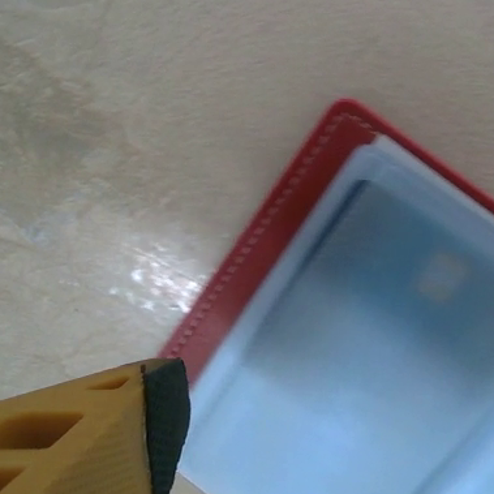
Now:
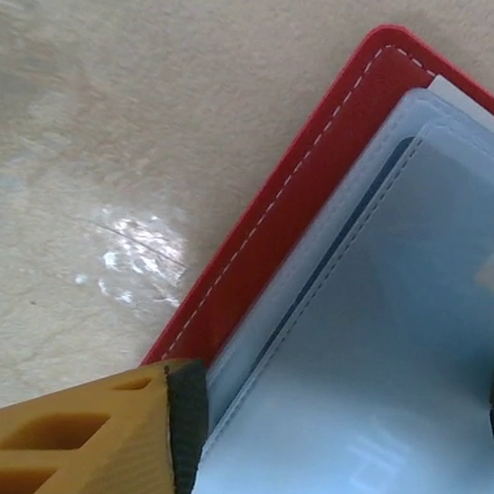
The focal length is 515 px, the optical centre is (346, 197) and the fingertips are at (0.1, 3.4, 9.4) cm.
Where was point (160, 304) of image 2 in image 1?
[175, 311]
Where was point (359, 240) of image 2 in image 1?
[323, 259]
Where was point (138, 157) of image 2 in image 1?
[161, 196]
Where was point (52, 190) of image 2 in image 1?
[95, 222]
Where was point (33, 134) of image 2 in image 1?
[83, 180]
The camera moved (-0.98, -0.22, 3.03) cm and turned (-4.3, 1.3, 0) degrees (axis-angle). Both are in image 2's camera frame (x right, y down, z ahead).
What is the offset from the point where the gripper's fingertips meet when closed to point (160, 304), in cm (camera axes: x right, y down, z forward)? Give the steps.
In image 1: (175, 311)
Lens distortion: small
With the camera's turn undone = (175, 311) rotated by (4.3, -1.3, 0) degrees = (164, 272)
Disparity in y = 272 - 304 = -32 px
Pixels from centre = 272 - 197 = 75 px
Depth = (focal length * move down - pixels from centre * move ahead) / disparity = (515 * (-0.22) - 75 * 3.03) / (-32) = (-113.3 - 227.25) / (-32) = -340.55 / (-32) = 10.6 cm
Right of the camera = (x - centre x) * depth / focal length = (160 - 346) * 10.6 / 515 = -3.8 cm
Down from the camera = (y - centre y) * depth / focal length = (304 - 197) * 10.6 / 515 = 2.2 cm
From the fingertips = (right, down, depth) - fingertips = (-3.8, 2.2, 10.6) - (0.1, 3.4, 9.4) = (-3.9, -1.2, 1.2) cm
Between the fingers? no
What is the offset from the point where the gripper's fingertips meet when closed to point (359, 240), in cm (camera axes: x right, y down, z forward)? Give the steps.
In image 1: (323, 259)
Lens distortion: small
With the camera's turn undone = (323, 259) rotated by (4.3, -1.3, 0) degrees = (311, 220)
Disparity in x = 311 - 359 = -48 px
Pixels from centre = 311 - 346 = -35 px
Depth = (focal length * move right - pixels from centre * move ahead) / disparity = (515 * (-0.98) - (-35) * 3.03) / (-48) = (-504.7 - (-106.05)) / (-48) = -398.65 / (-48) = 8.3 cm
Right of the camera = (x - centre x) * depth / focal length = (359 - 346) * 8.3 / 515 = 0.2 cm
Down from the camera = (y - centre y) * depth / focal length = (240 - 197) * 8.3 / 515 = 0.7 cm
From the fingertips = (right, down, depth) - fingertips = (0.2, 0.7, 8.3) - (0.1, 3.4, 9.4) = (0.1, -2.7, -1.1) cm
Between the fingers? no
